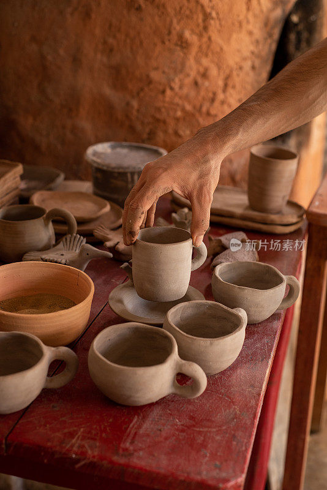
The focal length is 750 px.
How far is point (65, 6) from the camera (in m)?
1.551
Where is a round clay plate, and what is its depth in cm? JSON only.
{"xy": [144, 307], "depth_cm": 99.9}
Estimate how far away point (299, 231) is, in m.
1.308
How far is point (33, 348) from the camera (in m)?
0.844
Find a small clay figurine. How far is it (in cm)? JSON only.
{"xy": [69, 253], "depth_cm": 109.6}
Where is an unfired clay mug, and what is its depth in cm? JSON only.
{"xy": [141, 365], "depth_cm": 87.3}
